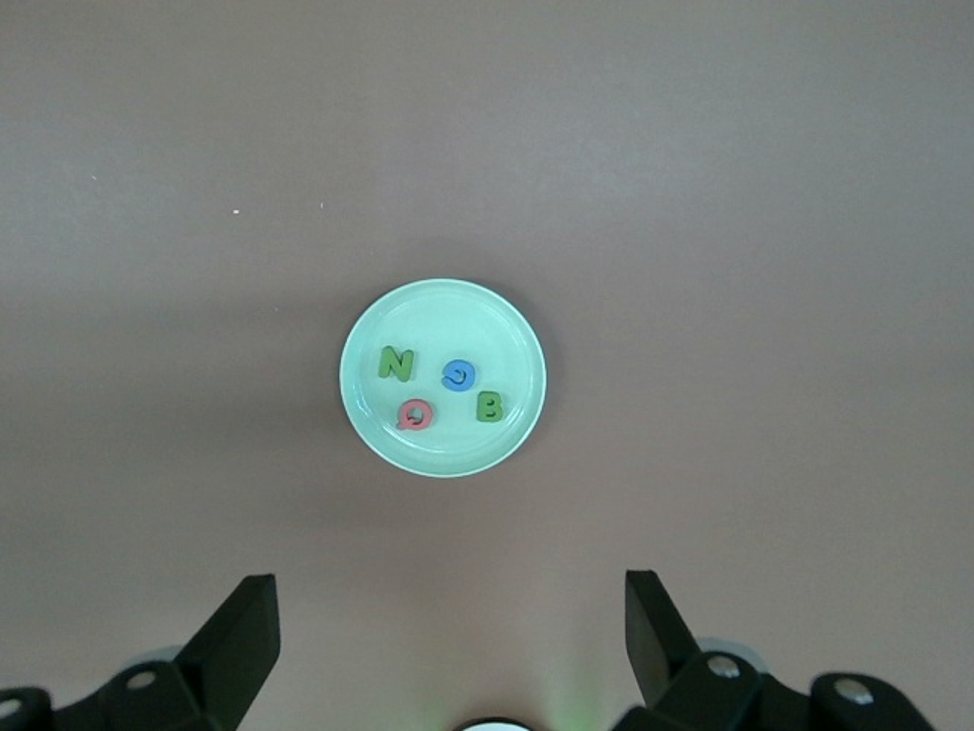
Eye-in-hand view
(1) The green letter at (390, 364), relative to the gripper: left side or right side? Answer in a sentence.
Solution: Compared with the jaws, the green letter at (390, 364) is off to the left.
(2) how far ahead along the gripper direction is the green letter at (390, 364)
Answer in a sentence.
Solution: Along the gripper's pointing direction, the green letter at (390, 364) lies ahead of the fingertips by 16.6 in.
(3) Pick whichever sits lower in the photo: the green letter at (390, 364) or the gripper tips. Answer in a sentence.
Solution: In the photo, the gripper tips appear lower than the green letter at (390, 364).
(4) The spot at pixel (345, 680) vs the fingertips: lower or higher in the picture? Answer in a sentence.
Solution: In the picture, the spot at pixel (345, 680) appears lower than the fingertips.
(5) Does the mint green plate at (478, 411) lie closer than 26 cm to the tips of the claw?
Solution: No.
